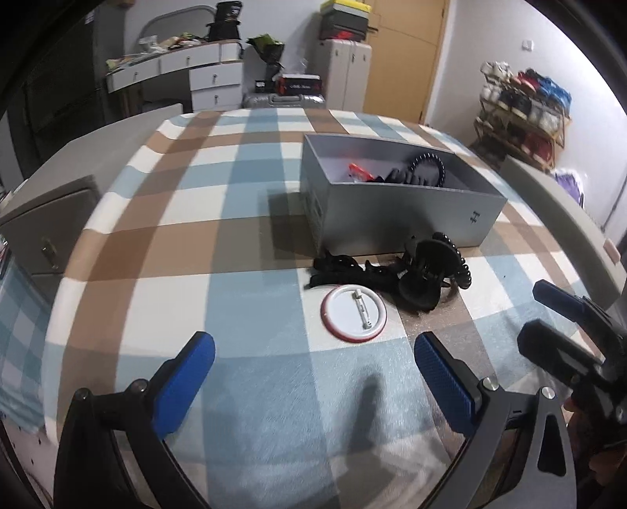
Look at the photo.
Out of the checked tablecloth at (243, 219) and point (265, 308), which one is the farther away? Reply in plain English. Not visible? Then just say "missing".
Answer: Of the checked tablecloth at (243, 219) and point (265, 308), the one farther from the camera is the checked tablecloth at (243, 219).
Of point (455, 123) and point (512, 203), which lies nearer to the camera? Reply in plain English.
Answer: In the comparison between point (455, 123) and point (512, 203), the closer to the camera is point (512, 203).
What is the depth value of point (303, 247), in cm? Reply in plain English.
Answer: Point (303, 247) is at a depth of 18.9 cm.
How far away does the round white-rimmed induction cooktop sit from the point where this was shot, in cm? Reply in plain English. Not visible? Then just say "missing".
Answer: missing
Give a pixel on the round pin badge, and its distance along the optical axis in cm. Not visible? Then just say "missing".
Answer: (354, 312), 15.1 cm
From the viewpoint of this shot, is the grey box at (396, 219) under 8 cm away? Not visible? Then just say "missing".
Answer: Nope
